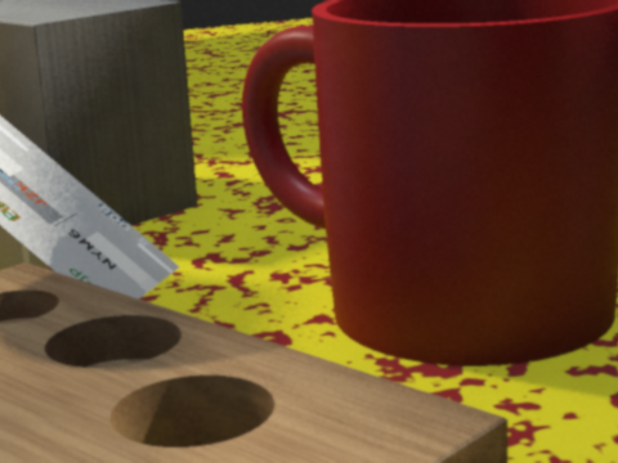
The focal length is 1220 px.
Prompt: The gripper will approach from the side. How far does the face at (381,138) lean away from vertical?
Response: 1 deg

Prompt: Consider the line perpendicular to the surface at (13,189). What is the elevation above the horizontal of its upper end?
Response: 51 deg

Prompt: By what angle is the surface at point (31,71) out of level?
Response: 90 deg

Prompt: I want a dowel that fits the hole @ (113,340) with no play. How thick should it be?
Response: 2.8cm

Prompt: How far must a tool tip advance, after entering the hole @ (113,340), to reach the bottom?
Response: 1.0cm

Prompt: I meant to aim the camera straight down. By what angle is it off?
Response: 72 deg

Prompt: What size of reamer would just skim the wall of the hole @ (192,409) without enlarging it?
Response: 2.9cm

